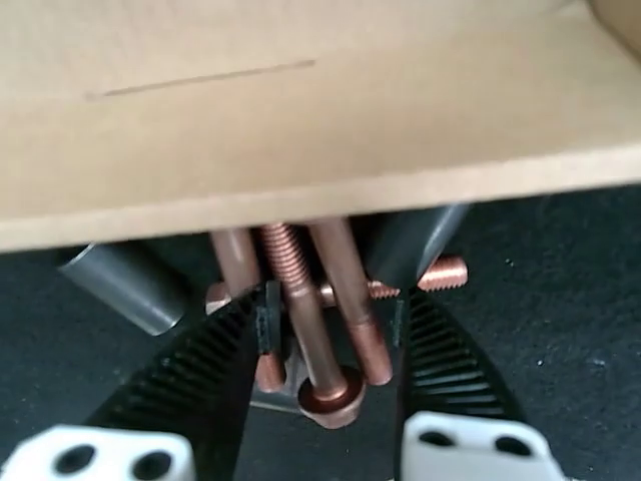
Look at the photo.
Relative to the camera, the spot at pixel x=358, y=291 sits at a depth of 5 inches.
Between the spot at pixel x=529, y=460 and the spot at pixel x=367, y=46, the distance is 3 inches.
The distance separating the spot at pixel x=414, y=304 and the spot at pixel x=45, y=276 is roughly 5 inches.
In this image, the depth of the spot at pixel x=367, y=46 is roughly 4 inches.
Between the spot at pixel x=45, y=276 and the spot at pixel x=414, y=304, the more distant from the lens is the spot at pixel x=45, y=276.
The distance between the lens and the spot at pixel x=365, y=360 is 5 inches.
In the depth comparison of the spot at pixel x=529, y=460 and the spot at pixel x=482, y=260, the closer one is the spot at pixel x=529, y=460.
